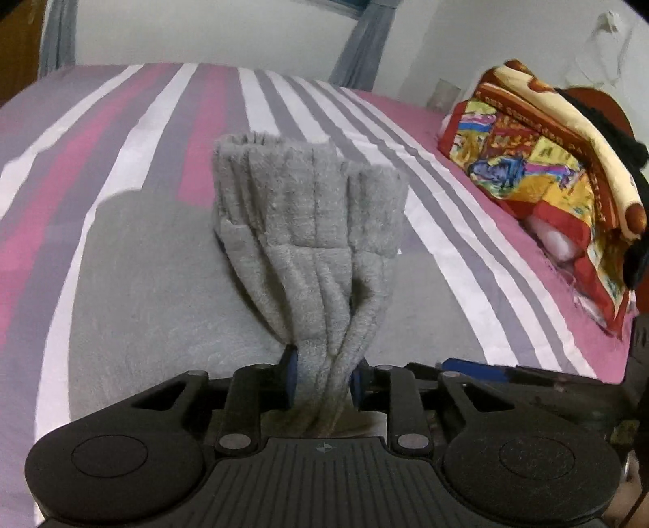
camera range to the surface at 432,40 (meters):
1.322
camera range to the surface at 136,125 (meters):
0.366
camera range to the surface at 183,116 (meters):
0.424
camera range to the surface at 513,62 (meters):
0.556
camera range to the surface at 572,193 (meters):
0.484
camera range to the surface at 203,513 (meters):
0.037
